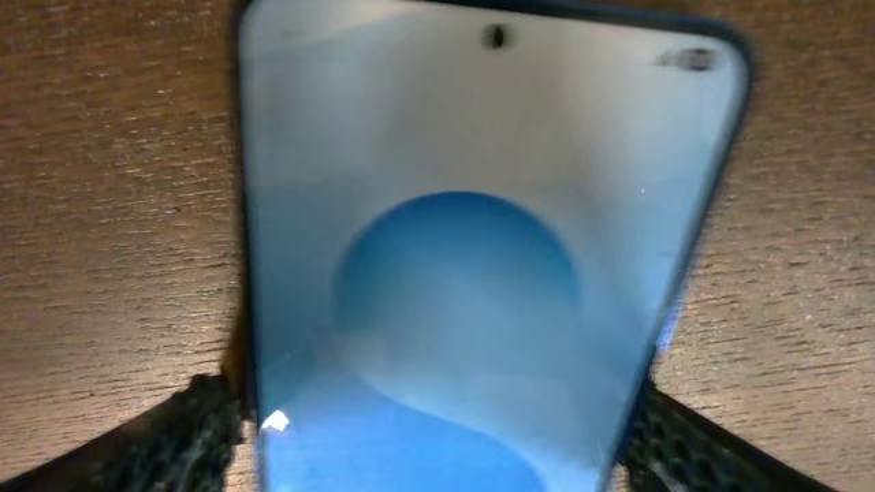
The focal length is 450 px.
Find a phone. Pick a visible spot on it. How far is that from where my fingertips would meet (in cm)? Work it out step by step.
Where the fingertips would meet: pixel (433, 404), depth ≈ 9.5 cm
Phone: pixel (487, 137), depth ≈ 6.9 cm
Forward = object depth − fingertip depth = 6.9 − 9.5 = -2.6 cm
Right of the fingertips ≈ 0.9 cm
Down from the fingertips ≈ -5.1 cm
Total distance = √(forward² + right² + down²) = √((-2.6)² + 0.9² + (-5.1)²) = 5.8 cm
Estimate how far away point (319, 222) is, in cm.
7.4
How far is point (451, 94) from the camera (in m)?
0.067
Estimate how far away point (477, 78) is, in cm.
6.6
